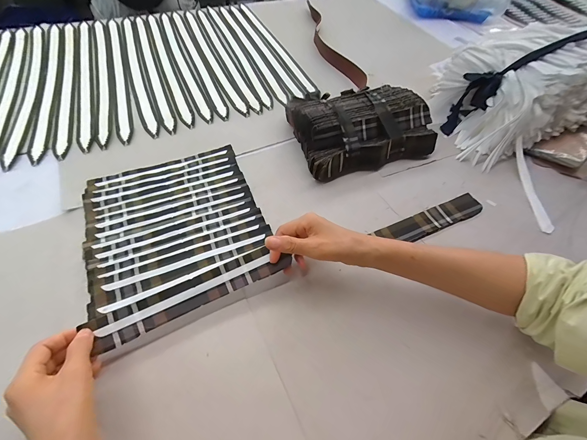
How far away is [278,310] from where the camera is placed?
0.358 m

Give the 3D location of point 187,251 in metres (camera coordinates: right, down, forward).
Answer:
(-0.162, 0.048, 0.406)

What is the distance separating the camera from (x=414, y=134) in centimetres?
52.0

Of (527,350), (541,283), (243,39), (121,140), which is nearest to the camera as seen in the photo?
(541,283)

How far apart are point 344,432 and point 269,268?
202 mm

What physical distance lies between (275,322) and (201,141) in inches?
15.66

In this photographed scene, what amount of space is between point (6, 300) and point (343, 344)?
0.462 metres

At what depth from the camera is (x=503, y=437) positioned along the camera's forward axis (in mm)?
287

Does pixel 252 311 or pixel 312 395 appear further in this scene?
pixel 252 311

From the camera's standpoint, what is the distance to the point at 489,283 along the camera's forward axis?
1.022 ft

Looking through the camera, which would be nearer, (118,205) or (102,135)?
(118,205)

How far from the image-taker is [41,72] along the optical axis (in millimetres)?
667

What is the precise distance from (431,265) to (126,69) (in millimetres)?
844

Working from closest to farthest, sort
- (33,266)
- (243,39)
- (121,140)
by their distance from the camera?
(33,266), (121,140), (243,39)

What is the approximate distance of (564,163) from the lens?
539 mm

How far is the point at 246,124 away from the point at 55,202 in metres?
0.377

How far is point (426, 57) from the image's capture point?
75.8 centimetres

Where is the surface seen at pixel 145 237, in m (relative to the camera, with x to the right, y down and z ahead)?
(-0.233, 0.027, 0.419)

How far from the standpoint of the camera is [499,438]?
28.7 cm

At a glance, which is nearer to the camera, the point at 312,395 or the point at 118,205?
the point at 312,395

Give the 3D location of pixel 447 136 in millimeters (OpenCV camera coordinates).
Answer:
(344, -185, 593)

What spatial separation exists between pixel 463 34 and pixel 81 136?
124.4 centimetres

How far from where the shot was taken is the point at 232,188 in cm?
48.1
